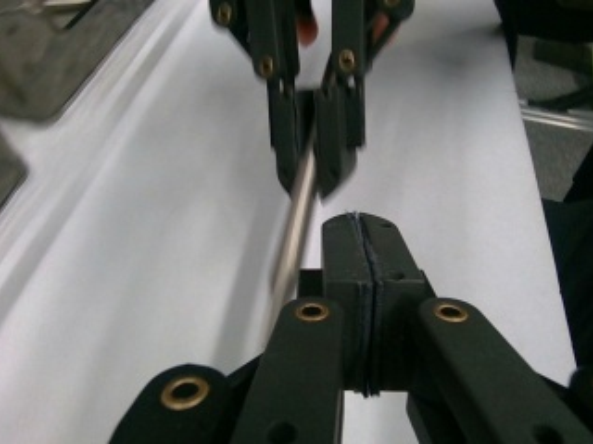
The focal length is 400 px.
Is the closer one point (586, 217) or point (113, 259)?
point (113, 259)

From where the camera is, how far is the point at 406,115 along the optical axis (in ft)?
0.790

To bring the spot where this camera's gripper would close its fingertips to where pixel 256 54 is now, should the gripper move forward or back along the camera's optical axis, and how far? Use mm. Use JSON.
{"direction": "forward", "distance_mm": 25}

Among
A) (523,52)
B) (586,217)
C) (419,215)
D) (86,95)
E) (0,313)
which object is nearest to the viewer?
(0,313)

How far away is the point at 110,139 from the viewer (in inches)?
8.66

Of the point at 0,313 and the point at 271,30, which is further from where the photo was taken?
the point at 0,313

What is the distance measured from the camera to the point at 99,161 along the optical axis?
0.211m

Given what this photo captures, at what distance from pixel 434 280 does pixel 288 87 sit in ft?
0.353

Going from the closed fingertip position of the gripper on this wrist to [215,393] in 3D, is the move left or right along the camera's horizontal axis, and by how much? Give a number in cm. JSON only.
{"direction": "left", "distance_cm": 2.8}

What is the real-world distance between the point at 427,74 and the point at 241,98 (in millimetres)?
124

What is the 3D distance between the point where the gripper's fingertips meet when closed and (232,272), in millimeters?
83

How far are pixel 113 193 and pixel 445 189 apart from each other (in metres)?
0.169

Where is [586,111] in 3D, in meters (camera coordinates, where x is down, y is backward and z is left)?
(-0.353, -1.220, -0.926)

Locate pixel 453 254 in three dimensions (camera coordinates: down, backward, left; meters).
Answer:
(0.016, -0.190, -0.076)

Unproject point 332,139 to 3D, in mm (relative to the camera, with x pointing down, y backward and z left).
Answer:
(-28, -137, -13)

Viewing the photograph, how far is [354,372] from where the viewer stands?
0.269 feet

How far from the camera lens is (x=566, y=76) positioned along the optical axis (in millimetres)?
1283

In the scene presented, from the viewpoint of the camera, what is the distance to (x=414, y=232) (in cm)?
19.6

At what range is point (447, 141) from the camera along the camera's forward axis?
0.758 feet

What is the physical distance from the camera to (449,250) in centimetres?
19.1

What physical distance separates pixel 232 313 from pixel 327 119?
0.089m

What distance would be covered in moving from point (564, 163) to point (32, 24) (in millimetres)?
1265

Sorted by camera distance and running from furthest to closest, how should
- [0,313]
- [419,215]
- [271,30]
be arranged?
[419,215] > [0,313] > [271,30]

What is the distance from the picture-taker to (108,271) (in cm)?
17.9

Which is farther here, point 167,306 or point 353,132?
point 167,306

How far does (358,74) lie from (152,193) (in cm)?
12.4

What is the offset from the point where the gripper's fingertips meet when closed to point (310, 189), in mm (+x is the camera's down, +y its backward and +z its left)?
(-19, -28, 11)
